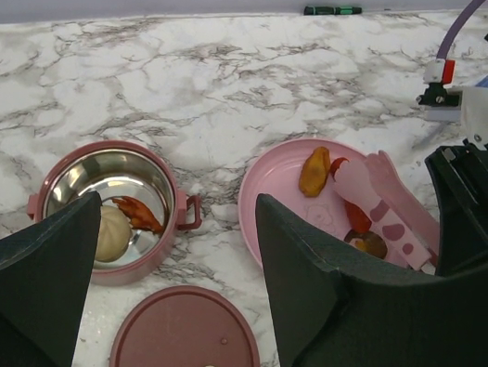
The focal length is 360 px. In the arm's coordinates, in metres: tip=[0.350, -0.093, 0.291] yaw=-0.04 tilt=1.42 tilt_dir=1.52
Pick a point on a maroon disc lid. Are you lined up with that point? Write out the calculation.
Maroon disc lid: at (186, 330)
Where the gripper would land, going straight down: (179, 307)
Offset right in the image ≈ 0.007 m
Offset up in the image ≈ -0.022 m
Image right, in the arm's axes = (cos(yaw), sin(yaw)) = (cos(-0.04), sin(-0.04)) = (0.999, -0.040)
Image up, in the arm's axes = (-sin(yaw), cos(yaw)) = (0.040, 0.999)
Move = offset right × image right + offset up × image up = 0.007 × (0.999, -0.040) + (-0.022) × (0.040, 0.999) = (0.006, -0.022) m
Goal = tip + move = (0.350, -0.093) + (0.006, -0.022) = (0.356, -0.115) m
Length of the move = √(0.006² + (-0.022)²) = 0.023 m
Lined up (within 0.02 m)? 0.023 ≥ 0.02, so no
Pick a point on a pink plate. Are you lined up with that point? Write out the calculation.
Pink plate: at (275, 174)
Where the gripper would land, going straight down: (179, 307)
Offset right in the image ≈ 0.119 m
Offset up in the image ≈ 0.158 m
Image right, in the arm's axes = (cos(yaw), sin(yaw)) = (cos(-0.04), sin(-0.04)) = (0.999, -0.040)
Image up, in the arm's axes = (-sin(yaw), cos(yaw)) = (0.040, 0.999)
Move = offset right × image right + offset up × image up = 0.119 × (0.999, -0.040) + 0.158 × (0.040, 0.999) = (0.125, 0.153) m
Goal = tip + move = (0.350, -0.093) + (0.125, 0.153) = (0.475, 0.060) m
Length of the move = √(0.125² + 0.153²) = 0.198 m
Lined up (within 0.02 m)? 0.198 ≥ 0.02, so no
